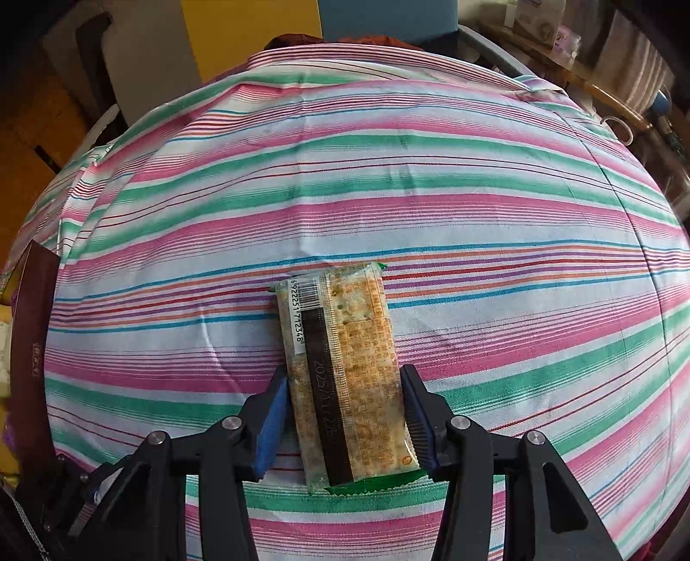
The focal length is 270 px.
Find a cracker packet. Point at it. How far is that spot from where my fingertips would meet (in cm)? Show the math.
Where the fingertips would meet: pixel (345, 374), depth ≈ 12.9 cm
Cracker packet: pixel (343, 374), depth ≈ 10.7 cm
Forward = object depth - fingertip depth = 10.7 - 12.9 = -2.2 cm
Right of the fingertips ≈ -0.1 cm
Down from the fingertips ≈ -0.6 cm
Distance = √(forward² + right² + down²) = √((-2.2)² + (-0.1)² + (-0.6)²) = 2.3 cm
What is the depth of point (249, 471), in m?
0.061
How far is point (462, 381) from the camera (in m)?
0.118
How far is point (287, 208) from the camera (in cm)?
15.8
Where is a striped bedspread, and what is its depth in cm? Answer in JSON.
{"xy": [535, 256], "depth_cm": 13.5}
